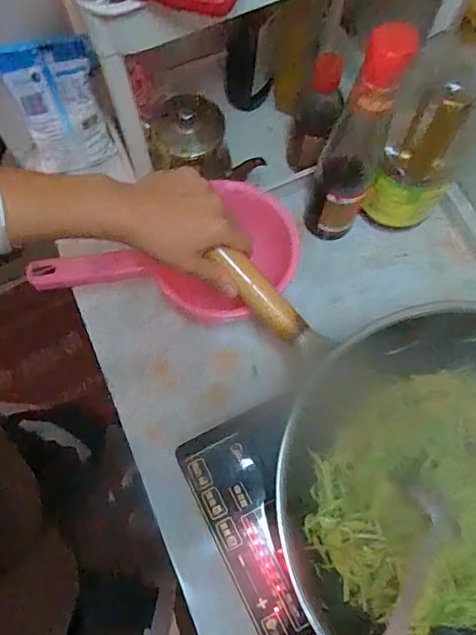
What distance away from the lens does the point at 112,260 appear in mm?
467

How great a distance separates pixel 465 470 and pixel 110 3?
467mm

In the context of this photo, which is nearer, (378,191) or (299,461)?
(299,461)

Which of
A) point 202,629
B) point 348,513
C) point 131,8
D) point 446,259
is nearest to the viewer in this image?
point 131,8

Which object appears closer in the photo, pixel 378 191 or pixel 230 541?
pixel 230 541

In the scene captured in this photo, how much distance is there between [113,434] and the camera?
0.40 meters

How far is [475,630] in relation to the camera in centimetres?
37.6

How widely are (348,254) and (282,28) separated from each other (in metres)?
0.28

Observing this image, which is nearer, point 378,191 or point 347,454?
point 347,454

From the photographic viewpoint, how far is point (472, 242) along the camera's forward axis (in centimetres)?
54.8

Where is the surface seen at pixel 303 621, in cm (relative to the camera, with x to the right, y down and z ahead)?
(5.8, 27.2, 39.3)

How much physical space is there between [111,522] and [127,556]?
3.2 cm

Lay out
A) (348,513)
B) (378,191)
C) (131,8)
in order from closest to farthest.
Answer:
(131,8), (348,513), (378,191)

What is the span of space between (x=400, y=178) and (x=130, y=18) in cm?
30.7

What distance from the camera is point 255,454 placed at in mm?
441

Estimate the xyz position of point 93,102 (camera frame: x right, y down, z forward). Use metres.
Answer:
(-0.169, -0.251, 0.543)

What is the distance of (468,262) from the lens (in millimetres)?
555

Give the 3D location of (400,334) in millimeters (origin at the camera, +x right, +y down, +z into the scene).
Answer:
(155, 17, 438)

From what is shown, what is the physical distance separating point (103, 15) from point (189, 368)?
0.36m

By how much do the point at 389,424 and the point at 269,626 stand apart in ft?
0.70

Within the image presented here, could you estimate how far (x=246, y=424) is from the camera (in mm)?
451

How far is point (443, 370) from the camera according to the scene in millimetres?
440

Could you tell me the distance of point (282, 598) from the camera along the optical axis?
0.40 m
